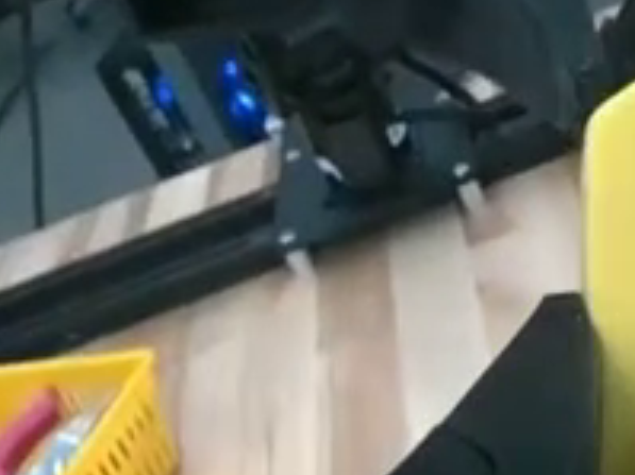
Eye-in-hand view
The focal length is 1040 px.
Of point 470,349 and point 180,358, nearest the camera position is point 470,349.
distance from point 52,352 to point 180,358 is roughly 102 millimetres
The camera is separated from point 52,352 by 666 millimetres.
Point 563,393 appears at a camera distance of 79 millimetres.
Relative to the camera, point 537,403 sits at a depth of 77 millimetres.
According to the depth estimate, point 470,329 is 505 millimetres from the camera.
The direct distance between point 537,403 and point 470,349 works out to 422 millimetres.
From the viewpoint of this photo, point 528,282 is 515 millimetres away.
